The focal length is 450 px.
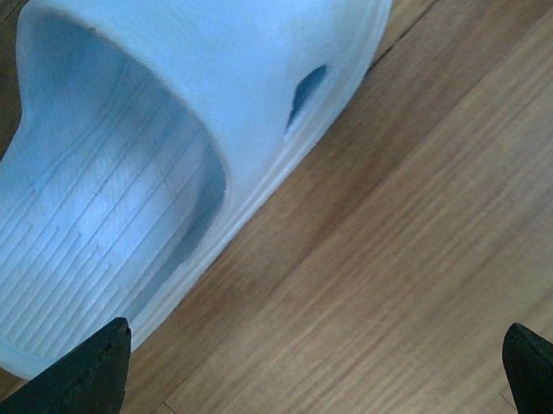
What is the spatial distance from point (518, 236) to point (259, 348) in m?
0.12

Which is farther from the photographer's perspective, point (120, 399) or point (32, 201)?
point (32, 201)

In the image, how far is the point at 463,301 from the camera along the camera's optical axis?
0.19 meters

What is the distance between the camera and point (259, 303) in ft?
0.62

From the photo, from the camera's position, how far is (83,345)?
8.4 centimetres

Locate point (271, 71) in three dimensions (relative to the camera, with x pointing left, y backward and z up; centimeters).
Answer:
(0.1, -13.8, 4.1)

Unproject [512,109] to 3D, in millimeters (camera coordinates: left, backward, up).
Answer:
(-97, -186, 40)

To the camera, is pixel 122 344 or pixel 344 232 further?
pixel 344 232

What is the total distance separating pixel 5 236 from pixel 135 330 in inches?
2.38

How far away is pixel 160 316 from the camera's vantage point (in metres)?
0.18

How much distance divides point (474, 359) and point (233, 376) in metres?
0.10

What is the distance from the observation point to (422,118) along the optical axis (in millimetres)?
185

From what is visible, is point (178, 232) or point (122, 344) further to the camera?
point (178, 232)

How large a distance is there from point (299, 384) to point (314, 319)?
0.097 ft

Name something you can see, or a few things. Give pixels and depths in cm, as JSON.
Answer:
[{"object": "slide", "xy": [169, 127], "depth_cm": 17.7}]

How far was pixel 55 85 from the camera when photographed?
0.17 meters

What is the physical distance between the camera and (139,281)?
178 mm

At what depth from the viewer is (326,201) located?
18.7cm
